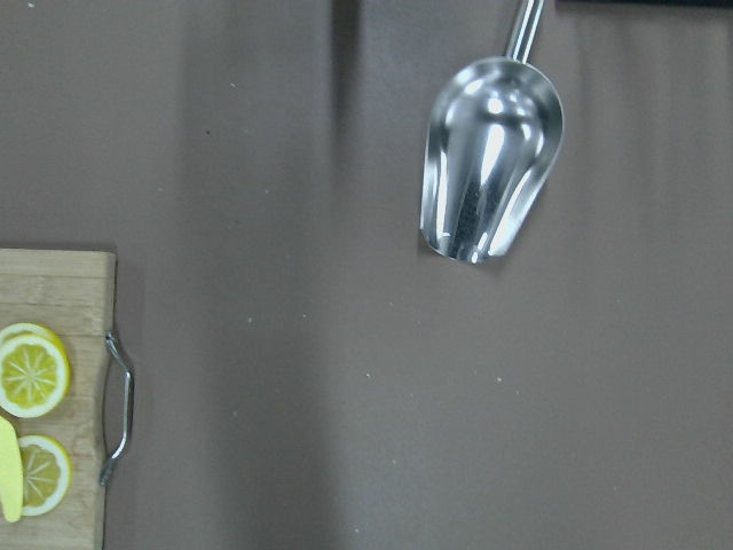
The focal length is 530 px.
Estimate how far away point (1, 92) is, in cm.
43.1
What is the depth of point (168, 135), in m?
0.428
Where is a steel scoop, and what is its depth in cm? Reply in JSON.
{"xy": [495, 132], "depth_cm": 39.1}
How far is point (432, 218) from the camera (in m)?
0.410
